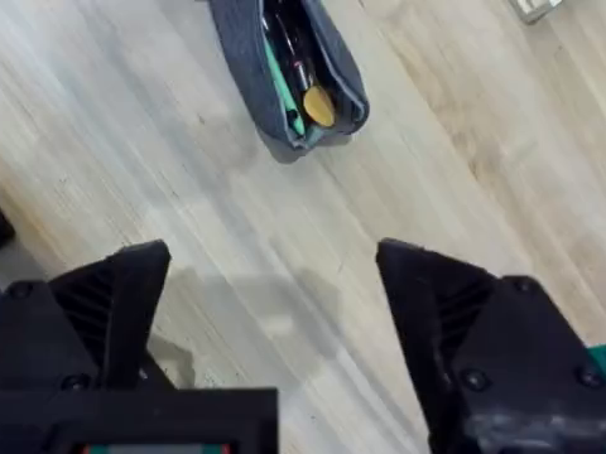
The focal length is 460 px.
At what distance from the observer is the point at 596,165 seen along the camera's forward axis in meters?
0.56

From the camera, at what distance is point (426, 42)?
502 millimetres

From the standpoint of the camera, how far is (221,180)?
0.45 meters

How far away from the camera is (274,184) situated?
459mm

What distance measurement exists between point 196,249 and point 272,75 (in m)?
0.18

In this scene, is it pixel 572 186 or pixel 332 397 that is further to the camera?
pixel 572 186

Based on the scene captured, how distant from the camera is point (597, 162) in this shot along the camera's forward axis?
556 millimetres

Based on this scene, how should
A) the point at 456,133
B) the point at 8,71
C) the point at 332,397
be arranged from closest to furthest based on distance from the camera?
the point at 8,71 < the point at 332,397 < the point at 456,133

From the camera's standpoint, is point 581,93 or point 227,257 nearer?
point 227,257

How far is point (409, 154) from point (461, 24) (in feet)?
0.52

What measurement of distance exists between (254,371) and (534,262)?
1.086 feet

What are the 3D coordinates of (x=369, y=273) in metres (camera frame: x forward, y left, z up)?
(0.484, -0.068, -0.048)

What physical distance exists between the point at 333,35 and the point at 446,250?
0.831ft

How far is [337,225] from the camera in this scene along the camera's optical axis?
0.48m

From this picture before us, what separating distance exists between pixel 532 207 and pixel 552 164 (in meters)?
0.06

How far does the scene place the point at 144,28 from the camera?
1.404 ft

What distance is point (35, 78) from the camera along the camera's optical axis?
0.40 metres

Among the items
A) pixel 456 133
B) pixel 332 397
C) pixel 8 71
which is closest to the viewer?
pixel 8 71

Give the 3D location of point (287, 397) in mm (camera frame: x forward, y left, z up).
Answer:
(461, 16, -170)

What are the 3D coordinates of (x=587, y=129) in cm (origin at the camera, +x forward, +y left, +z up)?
(55.3, -32.6, 11.3)

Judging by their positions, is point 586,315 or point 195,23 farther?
point 586,315

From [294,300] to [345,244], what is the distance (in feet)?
0.26

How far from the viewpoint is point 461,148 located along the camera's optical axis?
0.51m
